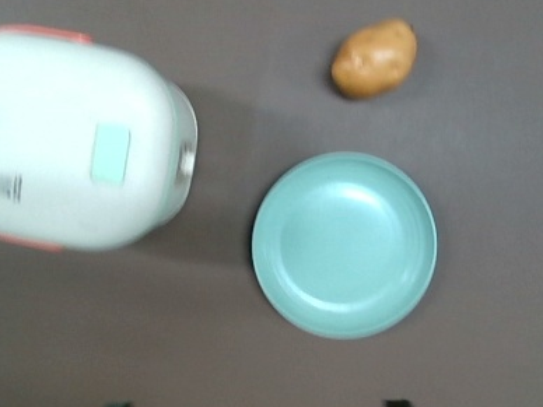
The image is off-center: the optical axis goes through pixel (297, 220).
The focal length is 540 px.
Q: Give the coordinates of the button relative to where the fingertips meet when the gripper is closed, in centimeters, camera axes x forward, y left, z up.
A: (25.4, 13.4, 10.6)
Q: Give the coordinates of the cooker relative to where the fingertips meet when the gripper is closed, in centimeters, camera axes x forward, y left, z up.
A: (25.3, 17.5, 11.2)
